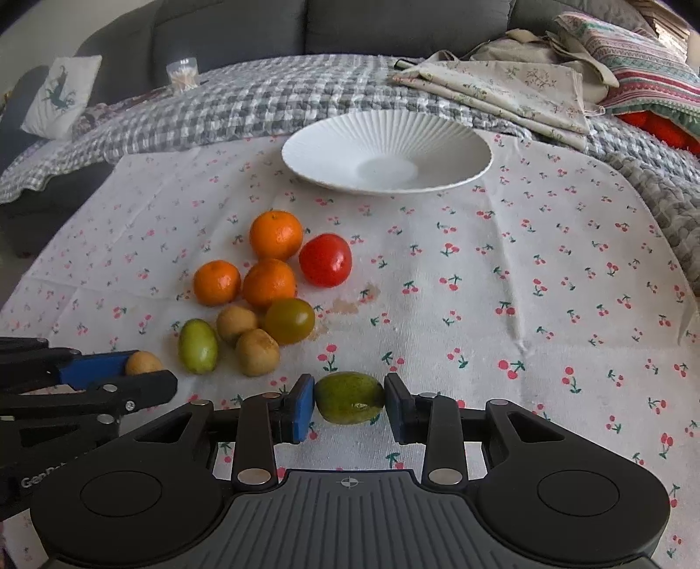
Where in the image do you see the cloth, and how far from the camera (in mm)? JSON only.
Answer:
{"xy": [525, 228], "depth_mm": 267}

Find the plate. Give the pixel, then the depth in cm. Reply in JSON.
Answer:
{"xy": [438, 145], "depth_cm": 33.6}

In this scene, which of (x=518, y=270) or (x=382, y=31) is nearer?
(x=518, y=270)

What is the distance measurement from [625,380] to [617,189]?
252mm

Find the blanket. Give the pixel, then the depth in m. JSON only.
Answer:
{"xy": [245, 110], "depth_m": 0.421}

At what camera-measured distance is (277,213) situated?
24.6 cm

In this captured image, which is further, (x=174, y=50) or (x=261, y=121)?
(x=174, y=50)

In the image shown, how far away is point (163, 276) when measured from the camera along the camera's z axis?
259mm

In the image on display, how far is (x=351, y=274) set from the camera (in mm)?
243

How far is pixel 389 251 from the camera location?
255 millimetres

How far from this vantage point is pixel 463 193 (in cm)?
30.7

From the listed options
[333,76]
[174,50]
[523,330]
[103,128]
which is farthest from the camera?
[174,50]

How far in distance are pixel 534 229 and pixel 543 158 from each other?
150mm

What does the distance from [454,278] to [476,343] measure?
57 mm

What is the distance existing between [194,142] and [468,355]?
49.9cm

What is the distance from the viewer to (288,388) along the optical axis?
0.186 meters

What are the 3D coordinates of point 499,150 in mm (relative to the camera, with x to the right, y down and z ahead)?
(186, -191, 347)

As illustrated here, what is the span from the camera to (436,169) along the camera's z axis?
31.5 cm

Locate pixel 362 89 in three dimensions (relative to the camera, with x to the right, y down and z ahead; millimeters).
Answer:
(17, -317, 412)

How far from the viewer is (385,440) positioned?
16.1 centimetres
